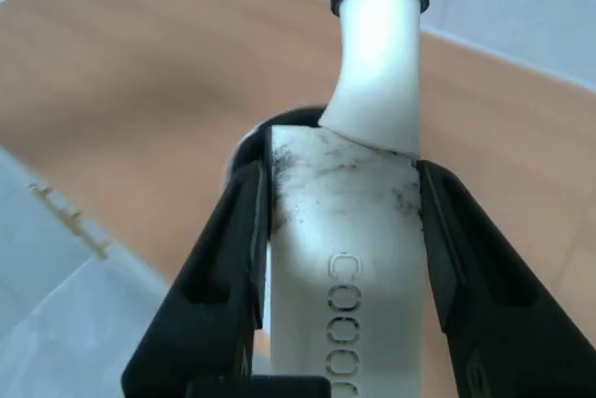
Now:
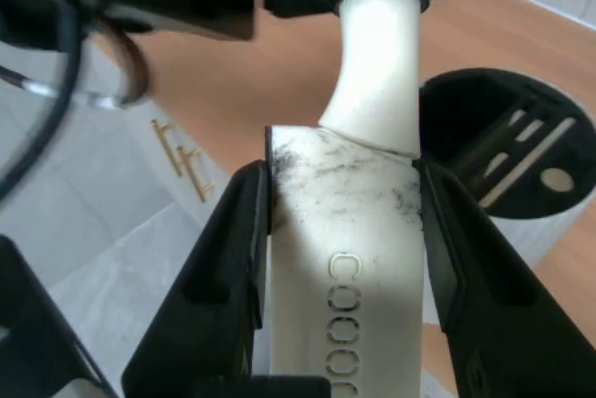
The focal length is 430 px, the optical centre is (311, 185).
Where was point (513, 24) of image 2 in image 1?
hidden
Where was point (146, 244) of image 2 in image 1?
[66, 306]
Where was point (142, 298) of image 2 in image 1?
[69, 365]
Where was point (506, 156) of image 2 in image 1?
hidden
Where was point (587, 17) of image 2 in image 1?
[440, 28]
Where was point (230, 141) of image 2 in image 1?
[105, 198]
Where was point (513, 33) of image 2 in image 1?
hidden
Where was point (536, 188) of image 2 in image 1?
hidden
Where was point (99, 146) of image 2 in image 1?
out of view
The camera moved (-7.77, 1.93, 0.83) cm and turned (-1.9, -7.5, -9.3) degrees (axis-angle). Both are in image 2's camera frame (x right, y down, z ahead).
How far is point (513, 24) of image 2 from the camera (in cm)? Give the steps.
Match in image 1: hidden, so can't triangulate
Depth ≈ 67.0 cm
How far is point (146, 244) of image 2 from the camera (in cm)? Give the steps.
Match in image 1: (66, 306)
Lens distortion: small
With the camera's turn undone = (66, 306) rotated by (1.9, 7.5, 9.3) degrees = (123, 250)
Disparity in x = 123 − 146 = -23 px
Pixels from centre = 123 − 311 = -188 px
Depth = (focal length × move right − pixels from centre × move ahead) ÷ disparity = (430 × (-7.77) − (-188) × 0.83) ÷ (-23) = (-3341.1 − (-156.04)) ÷ (-23) = -3185.06 ÷ (-23) = 138.5 cm
